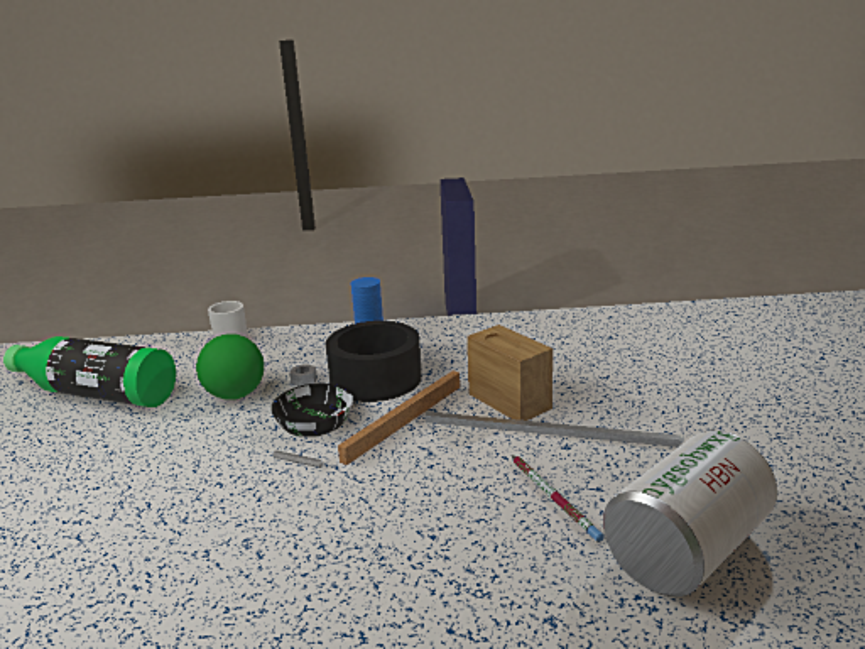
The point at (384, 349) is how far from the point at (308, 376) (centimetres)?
9.1
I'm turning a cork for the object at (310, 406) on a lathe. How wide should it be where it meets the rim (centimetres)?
7.1
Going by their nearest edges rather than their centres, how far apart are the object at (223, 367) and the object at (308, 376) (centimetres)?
2.8
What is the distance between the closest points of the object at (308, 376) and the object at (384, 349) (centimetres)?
1.6
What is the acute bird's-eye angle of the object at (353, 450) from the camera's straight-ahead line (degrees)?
39
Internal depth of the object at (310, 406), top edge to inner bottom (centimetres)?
1.8
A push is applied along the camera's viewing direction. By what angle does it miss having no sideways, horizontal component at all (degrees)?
67
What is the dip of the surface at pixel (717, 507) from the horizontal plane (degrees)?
46
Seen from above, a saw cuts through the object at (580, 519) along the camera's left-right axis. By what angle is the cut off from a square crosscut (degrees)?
24
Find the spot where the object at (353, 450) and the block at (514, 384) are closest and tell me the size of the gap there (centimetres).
1.6
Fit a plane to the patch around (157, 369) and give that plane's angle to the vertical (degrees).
0
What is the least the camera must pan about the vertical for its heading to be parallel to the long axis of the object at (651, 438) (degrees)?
74
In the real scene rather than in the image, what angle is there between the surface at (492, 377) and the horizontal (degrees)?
90
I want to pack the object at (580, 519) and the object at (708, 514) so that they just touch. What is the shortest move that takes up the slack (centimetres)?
2.0
